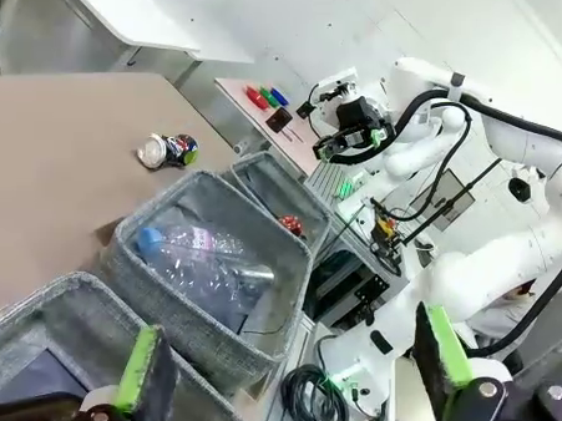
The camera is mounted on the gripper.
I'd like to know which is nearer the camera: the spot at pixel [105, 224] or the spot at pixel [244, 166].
spot at pixel [105, 224]
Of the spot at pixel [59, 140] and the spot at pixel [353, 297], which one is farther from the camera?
spot at pixel [353, 297]
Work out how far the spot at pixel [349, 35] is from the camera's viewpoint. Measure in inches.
120.9
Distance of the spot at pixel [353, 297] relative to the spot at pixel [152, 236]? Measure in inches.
68.2
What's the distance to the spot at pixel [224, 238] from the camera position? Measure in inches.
26.8
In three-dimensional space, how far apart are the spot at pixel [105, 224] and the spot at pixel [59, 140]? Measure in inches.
6.1
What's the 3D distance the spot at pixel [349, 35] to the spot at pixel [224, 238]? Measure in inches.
109.6
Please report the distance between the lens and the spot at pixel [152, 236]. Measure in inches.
21.7
